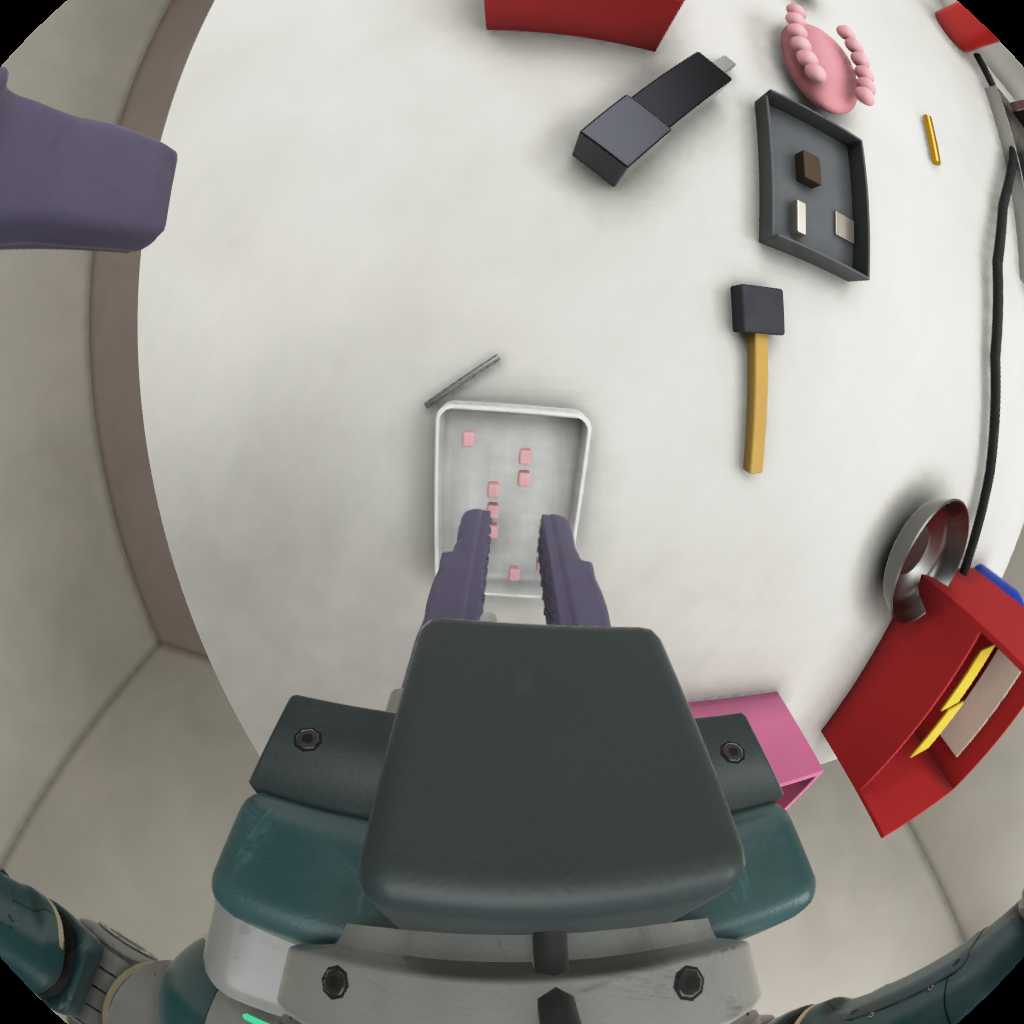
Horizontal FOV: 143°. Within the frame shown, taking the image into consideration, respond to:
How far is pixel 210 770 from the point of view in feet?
3.014

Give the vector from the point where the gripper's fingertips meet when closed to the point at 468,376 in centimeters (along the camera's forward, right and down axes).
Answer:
(9.2, -3.0, -9.8)

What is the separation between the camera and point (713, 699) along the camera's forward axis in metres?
0.395

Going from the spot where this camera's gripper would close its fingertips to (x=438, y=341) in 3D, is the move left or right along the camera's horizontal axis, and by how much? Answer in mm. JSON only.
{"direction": "left", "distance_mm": 50}

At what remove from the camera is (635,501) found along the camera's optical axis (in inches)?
11.84

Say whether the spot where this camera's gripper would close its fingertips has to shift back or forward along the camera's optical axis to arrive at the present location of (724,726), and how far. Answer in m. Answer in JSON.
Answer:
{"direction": "back", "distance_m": 0.111}

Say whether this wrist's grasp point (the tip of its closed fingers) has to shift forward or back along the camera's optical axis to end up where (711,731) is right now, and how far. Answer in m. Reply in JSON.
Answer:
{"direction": "back", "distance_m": 0.112}

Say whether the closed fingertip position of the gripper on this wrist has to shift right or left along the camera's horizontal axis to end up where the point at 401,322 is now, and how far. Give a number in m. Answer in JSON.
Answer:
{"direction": "left", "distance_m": 0.076}

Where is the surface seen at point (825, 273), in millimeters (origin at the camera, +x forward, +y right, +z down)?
(222, 254, -193)

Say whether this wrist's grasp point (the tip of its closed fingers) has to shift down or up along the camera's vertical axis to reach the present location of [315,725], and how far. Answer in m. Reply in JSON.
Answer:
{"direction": "down", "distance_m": 0.026}

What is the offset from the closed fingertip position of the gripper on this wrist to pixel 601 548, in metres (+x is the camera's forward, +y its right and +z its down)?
(0.148, 0.069, 0.021)

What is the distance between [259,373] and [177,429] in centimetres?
11.0

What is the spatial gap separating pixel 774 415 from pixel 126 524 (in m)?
1.963

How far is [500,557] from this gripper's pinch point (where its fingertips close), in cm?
15.0

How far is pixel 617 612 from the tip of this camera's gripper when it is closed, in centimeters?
21.1

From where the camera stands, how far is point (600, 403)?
0.893 ft

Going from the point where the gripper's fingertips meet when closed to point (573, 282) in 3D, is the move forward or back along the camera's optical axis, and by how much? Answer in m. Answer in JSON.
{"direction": "forward", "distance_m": 0.071}

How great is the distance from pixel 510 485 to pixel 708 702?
1.108 ft

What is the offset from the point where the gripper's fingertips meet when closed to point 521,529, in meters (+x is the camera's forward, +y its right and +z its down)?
(0.138, 0.006, 0.005)

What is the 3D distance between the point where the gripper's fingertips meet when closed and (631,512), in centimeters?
16.3
